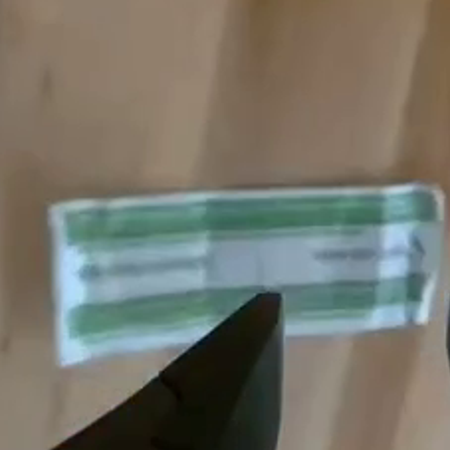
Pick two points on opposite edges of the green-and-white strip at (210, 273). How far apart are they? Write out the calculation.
True size ≈ 8.8 cm
Endpoints: (53, 283), (443, 259)
Apparent size = √((443 − 53)² + (283 − 259)²) = 391 px
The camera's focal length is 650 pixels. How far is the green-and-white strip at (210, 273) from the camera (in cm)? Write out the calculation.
Depth = focal length × true size ÷ apparent size = 650 × 8.8 ÷ 391 = 14.6 cm
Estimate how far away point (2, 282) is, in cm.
13.5
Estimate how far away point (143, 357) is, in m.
0.144
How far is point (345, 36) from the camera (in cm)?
14.1
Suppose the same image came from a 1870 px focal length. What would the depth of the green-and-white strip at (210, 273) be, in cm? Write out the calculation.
Depth = focal length × true size ÷ apparent size = 1870 × 8.8 ÷ 391 = 42.1 cm
